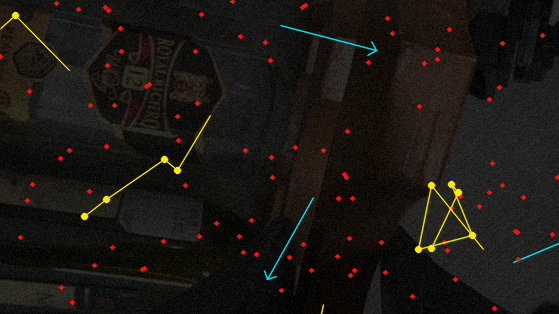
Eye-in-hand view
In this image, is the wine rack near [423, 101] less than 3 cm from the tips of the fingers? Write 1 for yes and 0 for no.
0
